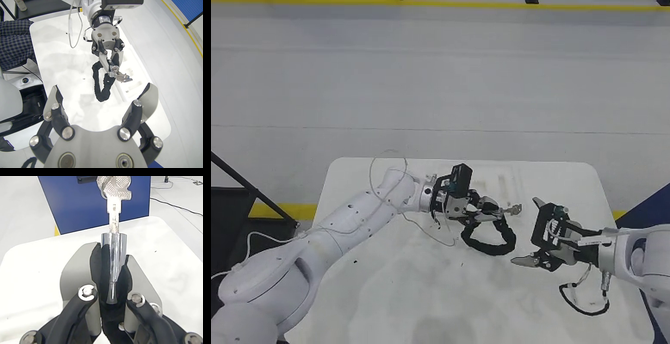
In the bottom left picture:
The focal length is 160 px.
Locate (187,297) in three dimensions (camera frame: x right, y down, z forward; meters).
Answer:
(0.198, 0.086, 0.353)

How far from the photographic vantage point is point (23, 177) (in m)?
3.461

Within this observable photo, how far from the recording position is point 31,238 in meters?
1.757

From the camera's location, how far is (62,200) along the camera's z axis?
2.014 ft

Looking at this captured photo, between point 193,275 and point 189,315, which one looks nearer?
point 189,315

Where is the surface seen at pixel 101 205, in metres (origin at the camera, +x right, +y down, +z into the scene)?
(-0.001, -0.215, 0.630)

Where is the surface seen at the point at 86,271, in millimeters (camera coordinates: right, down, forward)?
(-9, 7, 96)

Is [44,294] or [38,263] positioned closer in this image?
[44,294]

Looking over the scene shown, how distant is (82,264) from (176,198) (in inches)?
87.30

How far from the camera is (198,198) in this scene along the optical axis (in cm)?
186.8

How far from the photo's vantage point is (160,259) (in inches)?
17.92

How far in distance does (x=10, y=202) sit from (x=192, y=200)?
8.658 ft

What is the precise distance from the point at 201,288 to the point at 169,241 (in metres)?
0.189

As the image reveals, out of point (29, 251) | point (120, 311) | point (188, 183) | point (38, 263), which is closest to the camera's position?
point (120, 311)

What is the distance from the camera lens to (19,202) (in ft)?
8.284

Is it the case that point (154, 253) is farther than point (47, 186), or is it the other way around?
point (47, 186)

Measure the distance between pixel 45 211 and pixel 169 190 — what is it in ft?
5.633

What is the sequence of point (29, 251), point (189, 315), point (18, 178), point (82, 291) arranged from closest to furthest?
point (82, 291), point (189, 315), point (29, 251), point (18, 178)

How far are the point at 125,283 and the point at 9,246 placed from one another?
1880 millimetres

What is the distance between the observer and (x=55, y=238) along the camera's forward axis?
60.7cm

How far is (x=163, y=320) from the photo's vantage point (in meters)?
0.077

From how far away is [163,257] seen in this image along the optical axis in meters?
0.456
